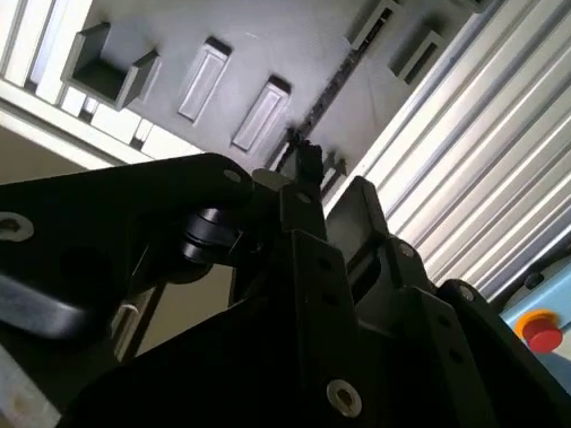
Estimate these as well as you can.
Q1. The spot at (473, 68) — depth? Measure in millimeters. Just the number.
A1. 302

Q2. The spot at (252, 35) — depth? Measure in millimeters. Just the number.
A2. 289

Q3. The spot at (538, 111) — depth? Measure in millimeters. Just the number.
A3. 315

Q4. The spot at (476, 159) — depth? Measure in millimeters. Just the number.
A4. 338

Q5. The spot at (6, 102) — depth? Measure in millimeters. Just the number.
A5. 332

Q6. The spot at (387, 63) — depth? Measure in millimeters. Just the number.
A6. 294

